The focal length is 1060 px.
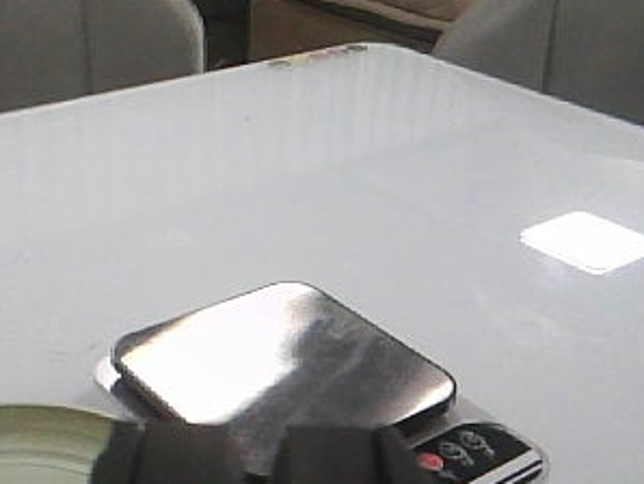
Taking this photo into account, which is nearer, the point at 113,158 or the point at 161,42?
the point at 113,158

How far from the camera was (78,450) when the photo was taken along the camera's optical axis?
513 millimetres

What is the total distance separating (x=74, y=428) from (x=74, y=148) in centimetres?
43.4

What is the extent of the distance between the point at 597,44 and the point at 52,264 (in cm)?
73.8

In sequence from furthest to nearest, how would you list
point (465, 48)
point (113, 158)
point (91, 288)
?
point (465, 48) → point (113, 158) → point (91, 288)

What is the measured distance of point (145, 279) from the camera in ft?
2.29

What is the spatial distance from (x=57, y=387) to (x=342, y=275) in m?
0.22

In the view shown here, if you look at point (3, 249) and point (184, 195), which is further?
point (184, 195)

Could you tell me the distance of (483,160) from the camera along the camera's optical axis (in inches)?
36.28

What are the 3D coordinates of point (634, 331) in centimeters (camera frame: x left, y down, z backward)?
(-19.4, 5.6, -67.5)

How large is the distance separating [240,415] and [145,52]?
858 mm

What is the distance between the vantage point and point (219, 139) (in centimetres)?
93.9

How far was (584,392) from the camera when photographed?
0.61 metres

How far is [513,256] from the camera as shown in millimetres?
761

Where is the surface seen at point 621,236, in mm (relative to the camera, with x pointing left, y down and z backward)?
(-220, -4, -799)

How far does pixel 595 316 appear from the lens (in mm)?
692

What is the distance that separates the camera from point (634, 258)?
767 millimetres

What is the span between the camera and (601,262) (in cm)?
76.1

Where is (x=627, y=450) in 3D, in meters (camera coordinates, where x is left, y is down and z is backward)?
(-0.159, 0.109, -0.565)

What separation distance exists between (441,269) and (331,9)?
1330 millimetres

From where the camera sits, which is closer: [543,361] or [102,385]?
[102,385]

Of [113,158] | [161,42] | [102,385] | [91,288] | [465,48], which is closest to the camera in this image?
[102,385]

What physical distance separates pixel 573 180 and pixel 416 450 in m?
0.44
